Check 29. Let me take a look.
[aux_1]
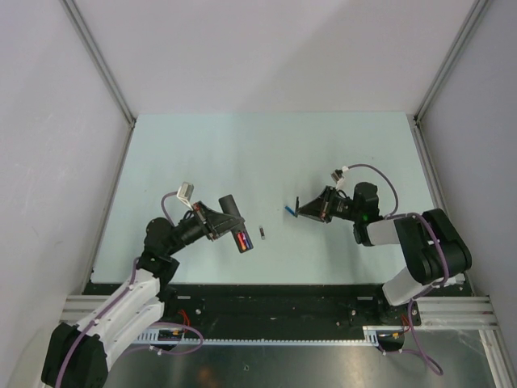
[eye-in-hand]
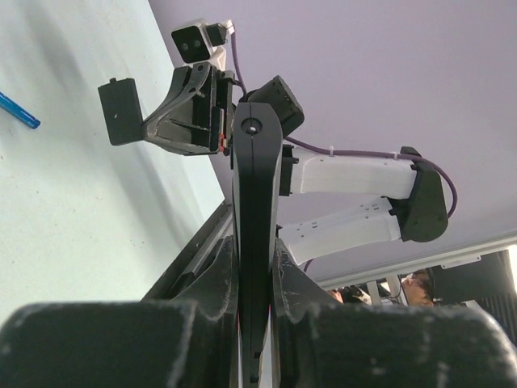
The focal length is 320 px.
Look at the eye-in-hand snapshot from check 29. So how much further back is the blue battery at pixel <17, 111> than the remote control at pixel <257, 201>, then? 20.4 centimeters
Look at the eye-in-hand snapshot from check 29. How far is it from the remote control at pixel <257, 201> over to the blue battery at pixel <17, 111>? 31.4 centimeters
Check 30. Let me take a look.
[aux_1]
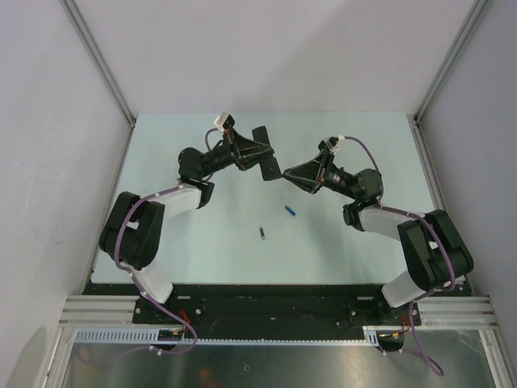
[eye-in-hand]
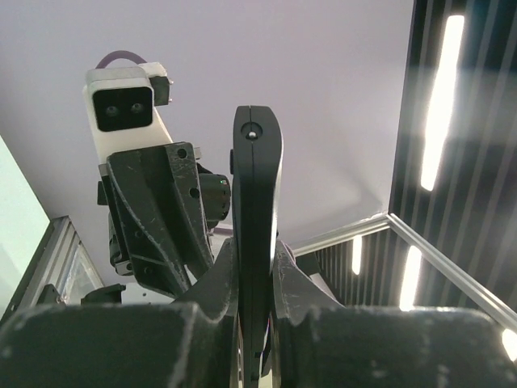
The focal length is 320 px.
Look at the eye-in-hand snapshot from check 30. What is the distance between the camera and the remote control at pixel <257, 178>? 8.0 centimeters
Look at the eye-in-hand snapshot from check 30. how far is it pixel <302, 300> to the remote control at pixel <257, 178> 3.2 centimeters
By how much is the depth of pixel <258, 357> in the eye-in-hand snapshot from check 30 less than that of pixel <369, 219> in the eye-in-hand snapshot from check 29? 38.4 centimeters
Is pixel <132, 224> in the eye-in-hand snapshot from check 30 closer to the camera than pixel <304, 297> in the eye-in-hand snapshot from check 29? no
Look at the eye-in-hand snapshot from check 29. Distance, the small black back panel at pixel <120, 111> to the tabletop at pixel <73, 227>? 13.3 centimeters
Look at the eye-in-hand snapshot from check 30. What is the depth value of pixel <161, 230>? 21.2 centimeters
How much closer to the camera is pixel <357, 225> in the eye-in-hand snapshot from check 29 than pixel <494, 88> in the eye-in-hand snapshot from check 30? 127.0 centimeters
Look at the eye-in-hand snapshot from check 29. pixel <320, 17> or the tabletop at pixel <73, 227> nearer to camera the tabletop at pixel <73, 227>
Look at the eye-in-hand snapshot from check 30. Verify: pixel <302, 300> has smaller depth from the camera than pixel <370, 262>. yes
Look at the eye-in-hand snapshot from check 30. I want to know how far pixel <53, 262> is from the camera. 61.7 centimeters
